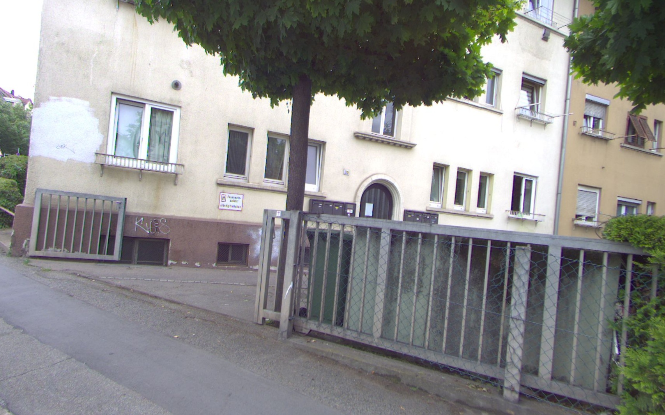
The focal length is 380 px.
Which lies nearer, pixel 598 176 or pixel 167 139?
pixel 167 139

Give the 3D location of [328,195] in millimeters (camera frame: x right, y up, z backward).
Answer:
(-101, 274, -8952)

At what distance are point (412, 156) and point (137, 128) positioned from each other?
21.1 feet

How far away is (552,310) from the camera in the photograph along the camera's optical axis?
2.85 meters

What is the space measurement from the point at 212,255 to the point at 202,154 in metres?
1.97

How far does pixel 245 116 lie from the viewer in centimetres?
805

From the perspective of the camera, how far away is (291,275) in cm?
841

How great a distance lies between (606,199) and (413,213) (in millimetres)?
8307

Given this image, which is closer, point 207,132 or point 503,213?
point 207,132

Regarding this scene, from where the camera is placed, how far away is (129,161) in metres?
7.01

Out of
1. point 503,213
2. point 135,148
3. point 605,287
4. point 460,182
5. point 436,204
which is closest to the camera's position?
point 605,287

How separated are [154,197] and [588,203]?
44.6ft

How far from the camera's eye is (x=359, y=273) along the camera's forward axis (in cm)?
370

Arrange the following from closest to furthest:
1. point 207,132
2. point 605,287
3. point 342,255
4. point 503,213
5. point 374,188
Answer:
point 605,287
point 342,255
point 207,132
point 374,188
point 503,213

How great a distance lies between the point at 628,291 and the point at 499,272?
1037mm

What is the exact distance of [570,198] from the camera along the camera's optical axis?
42.5 ft

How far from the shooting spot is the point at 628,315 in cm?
279

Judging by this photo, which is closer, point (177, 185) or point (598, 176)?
point (177, 185)

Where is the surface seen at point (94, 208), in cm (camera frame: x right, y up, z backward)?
(-423, -2, -668)

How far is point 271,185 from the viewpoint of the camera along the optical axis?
27.9 ft

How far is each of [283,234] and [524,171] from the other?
33.7ft

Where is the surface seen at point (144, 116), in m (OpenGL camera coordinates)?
(-3.59, 1.67, -7.25)

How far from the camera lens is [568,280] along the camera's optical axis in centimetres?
293
